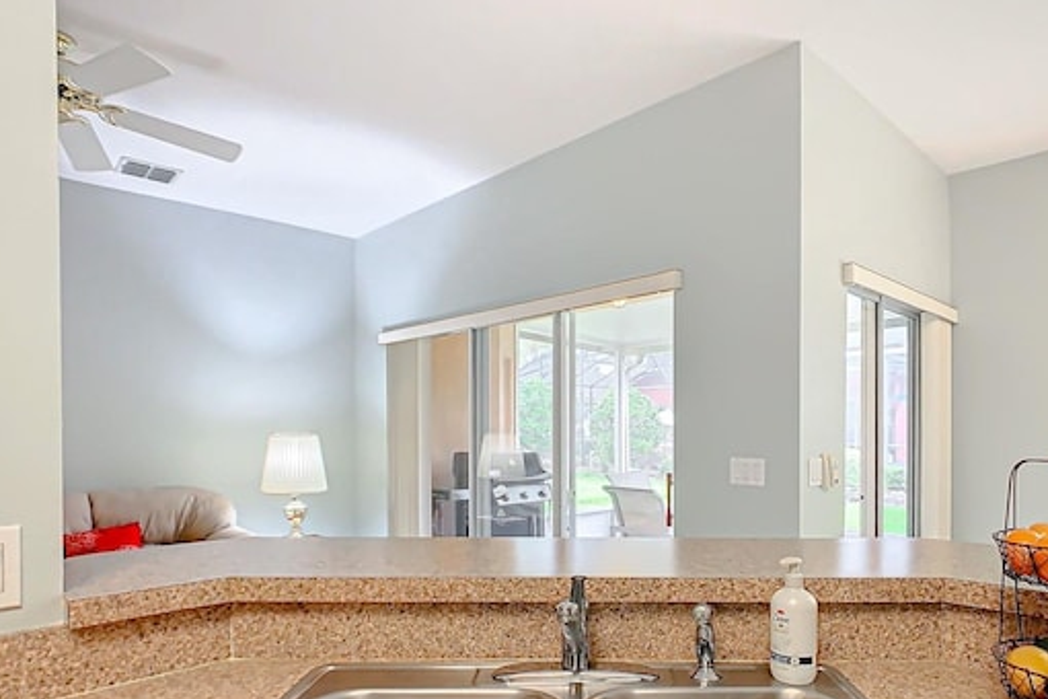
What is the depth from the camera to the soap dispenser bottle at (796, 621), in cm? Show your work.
Opposite edges: (794, 556), (793, 686)
True size across the line of sight ≈ 18.4 cm
Size in the image = √((794 − 793)² + (686 − 556)²) = 130 px
Focal length ≈ 690 px
Depth = focal length × true size / size in the image = 690 × 18.4 / 130 = 97.7 cm
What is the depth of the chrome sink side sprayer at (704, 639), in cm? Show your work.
Opposite edges: (706, 603), (706, 685)
True size across the line of sight ≈ 12.1 cm
Size in the image = 685 − 603 = 82 px
Depth = focal length × true size / size in the image = 690 × 12.1 / 82 = 101.8 cm
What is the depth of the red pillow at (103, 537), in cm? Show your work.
Opposite edges: (63, 545), (143, 534)
True size across the line of sight ≈ 41.1 cm
Size in the image = √((143 − 63)² + (545 − 534)²) = 81 px
Depth = focal length × true size / size in the image = 690 × 41.1 / 81 = 350.1 cm
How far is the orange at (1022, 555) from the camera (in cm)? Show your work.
Opposite edges: (1020, 528), (1020, 576)
True size across the line of sight ≈ 6.4 cm
Size in the image = 576 − 528 = 48 px
Depth = focal length × true size / size in the image = 690 × 6.4 / 48 = 92.0 cm
